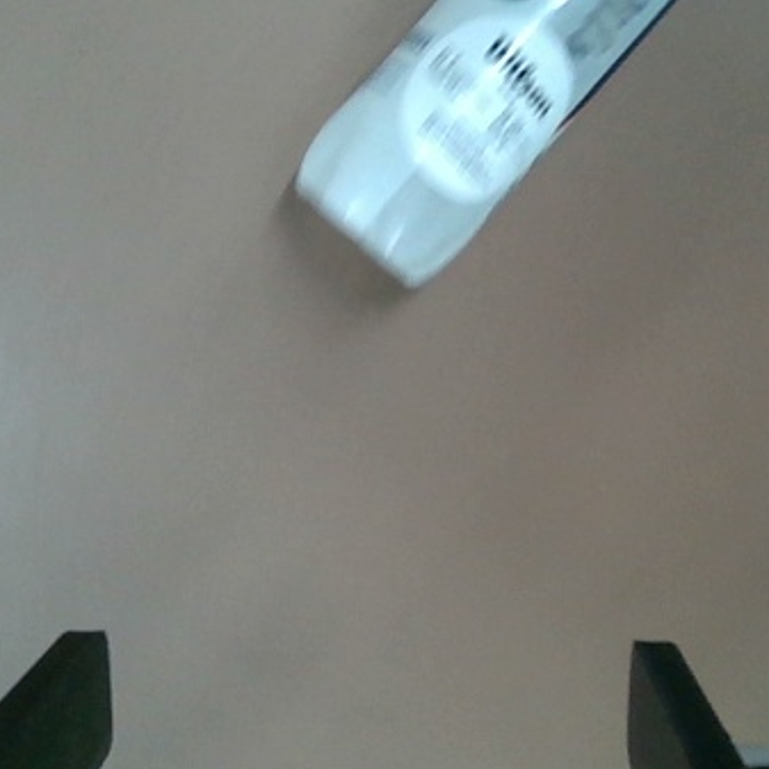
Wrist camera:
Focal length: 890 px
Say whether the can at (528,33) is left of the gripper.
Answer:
no
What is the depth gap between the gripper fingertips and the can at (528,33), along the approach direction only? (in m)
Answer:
0.182 metres
